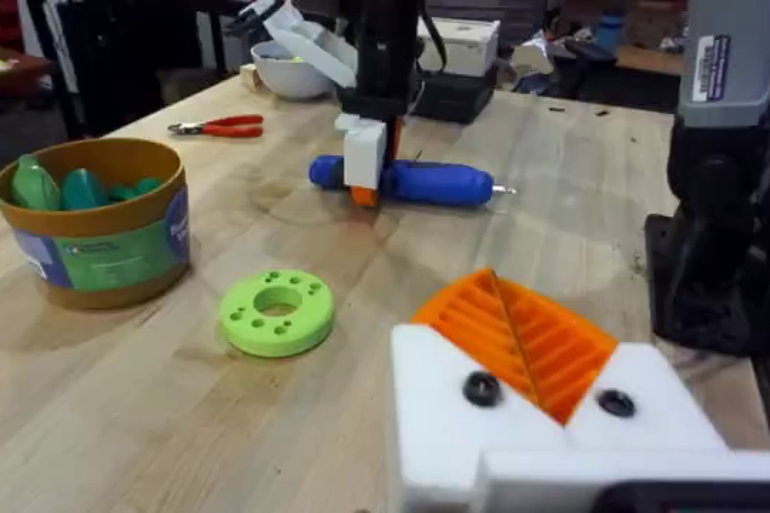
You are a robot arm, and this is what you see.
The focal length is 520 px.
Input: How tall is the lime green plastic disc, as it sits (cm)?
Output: 2.2 centimetres
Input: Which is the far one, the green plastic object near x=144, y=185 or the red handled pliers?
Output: the red handled pliers
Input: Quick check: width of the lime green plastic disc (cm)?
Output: 8.6 centimetres
